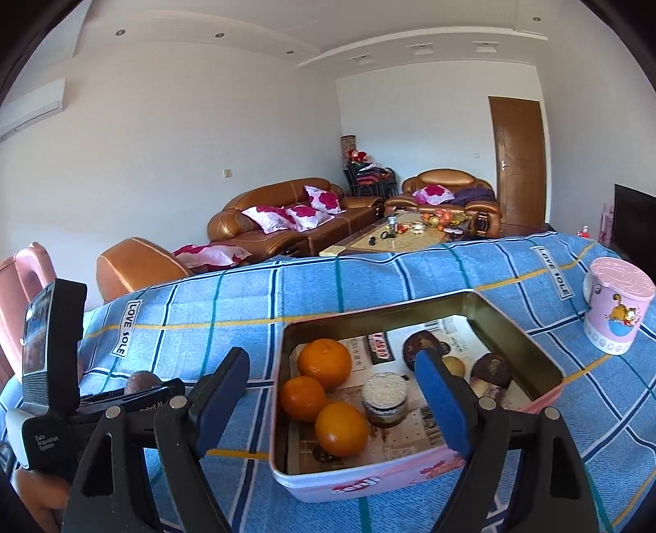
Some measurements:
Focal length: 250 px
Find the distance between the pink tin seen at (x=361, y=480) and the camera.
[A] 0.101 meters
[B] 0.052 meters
[A] 0.101 meters
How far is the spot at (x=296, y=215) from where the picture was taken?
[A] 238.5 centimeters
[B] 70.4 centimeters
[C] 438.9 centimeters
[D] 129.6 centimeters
[A] 238.5 centimeters
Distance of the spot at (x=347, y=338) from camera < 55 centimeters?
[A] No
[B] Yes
[B] Yes
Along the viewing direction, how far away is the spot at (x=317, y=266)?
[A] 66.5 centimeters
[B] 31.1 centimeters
[B] 31.1 centimeters
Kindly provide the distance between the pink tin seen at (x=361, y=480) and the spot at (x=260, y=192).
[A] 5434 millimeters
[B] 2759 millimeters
[B] 2759 millimeters
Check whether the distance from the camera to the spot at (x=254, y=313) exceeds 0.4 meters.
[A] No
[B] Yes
[A] No
